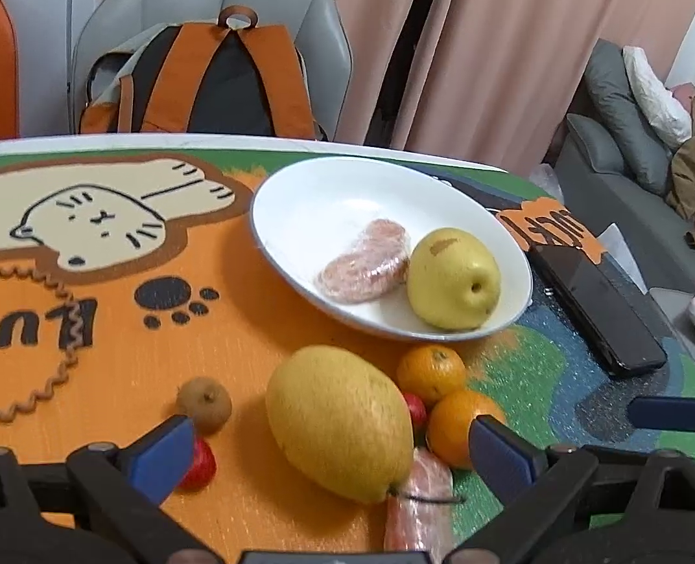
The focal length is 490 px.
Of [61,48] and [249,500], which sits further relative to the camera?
[61,48]

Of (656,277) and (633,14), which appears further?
(633,14)

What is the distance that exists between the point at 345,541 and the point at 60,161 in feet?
1.32

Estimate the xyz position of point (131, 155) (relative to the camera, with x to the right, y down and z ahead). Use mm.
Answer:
(-204, -124, 418)

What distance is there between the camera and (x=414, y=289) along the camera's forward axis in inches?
11.85

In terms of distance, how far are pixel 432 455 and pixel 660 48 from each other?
8.489 feet

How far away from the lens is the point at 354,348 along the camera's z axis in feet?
0.98

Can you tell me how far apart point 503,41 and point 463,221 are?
5.075ft

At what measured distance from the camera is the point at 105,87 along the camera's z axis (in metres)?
0.64

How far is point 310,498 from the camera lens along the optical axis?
0.22 m

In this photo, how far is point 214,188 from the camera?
1.314ft

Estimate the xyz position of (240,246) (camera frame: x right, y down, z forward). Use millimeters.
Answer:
(-79, -27, 349)

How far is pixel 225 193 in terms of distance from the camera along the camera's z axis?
39.8 cm

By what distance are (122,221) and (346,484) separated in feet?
0.86

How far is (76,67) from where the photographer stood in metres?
0.64

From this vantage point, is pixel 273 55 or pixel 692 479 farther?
pixel 273 55

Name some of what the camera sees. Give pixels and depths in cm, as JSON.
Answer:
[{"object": "tabletop", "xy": [15, 329], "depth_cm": 24.1}, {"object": "yellow pear", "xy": [453, 280], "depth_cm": 27.9}, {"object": "small brown fruit", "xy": [205, 403], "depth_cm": 21.7}, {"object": "large yellow fruit", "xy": [340, 423], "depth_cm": 19.4}]

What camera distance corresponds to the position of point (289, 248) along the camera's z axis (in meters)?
0.33
